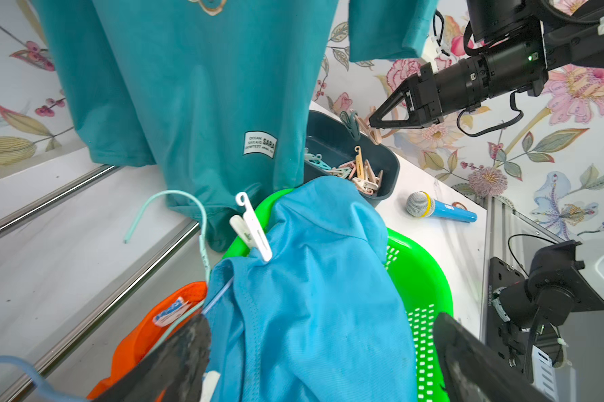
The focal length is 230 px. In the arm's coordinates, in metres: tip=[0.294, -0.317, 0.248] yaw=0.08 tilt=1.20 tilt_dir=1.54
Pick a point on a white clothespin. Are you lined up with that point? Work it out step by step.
White clothespin: pixel (245, 223)
Spot straight below the gripper: (280, 370)
Gap right in the image ≈ -0.055 m
Gap up in the image ≈ 0.125 m
Image right, in the arm's axes = (cos(yaw), sin(yaw)) = (cos(0.08), sin(0.08)) = (0.997, 0.080)
Image up, in the arm's axes = (-sin(yaw), cos(yaw)) = (-0.080, 0.997)
Move = gap right · image right + gap up · image up = -0.055 · (0.997, 0.080) + 0.125 · (-0.080, 0.997) = (-0.065, 0.120) m
Goal = tip + move = (0.294, -0.317) + (-0.065, 0.120) = (0.229, -0.197) m
Distance to move = √((-0.065)² + 0.120²) = 0.136 m
Lined up (within 0.02 m)? 0.136 ≥ 0.02, so no
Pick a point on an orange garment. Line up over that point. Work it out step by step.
Orange garment: pixel (132, 349)
Spot straight below the gripper: (280, 370)
Gap right in the image ≈ -0.107 m
Gap up in the image ≈ 0.006 m
Image right, in the arm's axes = (cos(yaw), sin(yaw)) = (cos(0.08), sin(0.08)) = (0.997, 0.080)
Image up, in the arm's axes = (-sin(yaw), cos(yaw)) = (-0.080, 0.997)
Move = gap right · image right + gap up · image up = -0.107 · (0.997, 0.080) + 0.006 · (-0.080, 0.997) = (-0.107, -0.003) m
Goal = tip + move = (0.294, -0.317) + (-0.107, -0.003) = (0.187, -0.320) m
Distance to move = √((-0.107)² + (-0.003)²) = 0.107 m
Lined up already (within 0.02 m)? 0.107 ≥ 0.02, so no
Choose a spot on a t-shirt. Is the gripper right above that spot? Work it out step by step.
T-shirt: pixel (188, 81)
Spot straight below the gripper: (280, 370)
Gap right in the image ≈ -0.144 m
Gap up in the image ≈ 0.242 m
Image right, in the arm's axes = (cos(yaw), sin(yaw)) = (cos(0.08), sin(0.08)) = (0.997, 0.080)
Image up, in the arm's axes = (-sin(yaw), cos(yaw)) = (-0.080, 0.997)
Move = gap right · image right + gap up · image up = -0.144 · (0.997, 0.080) + 0.242 · (-0.080, 0.997) = (-0.163, 0.230) m
Goal = tip + move = (0.294, -0.317) + (-0.163, 0.230) = (0.131, -0.087) m
Distance to move = √((-0.163)² + 0.230²) = 0.282 m
Lined up (within 0.02 m)? 0.282 ≥ 0.02, so no
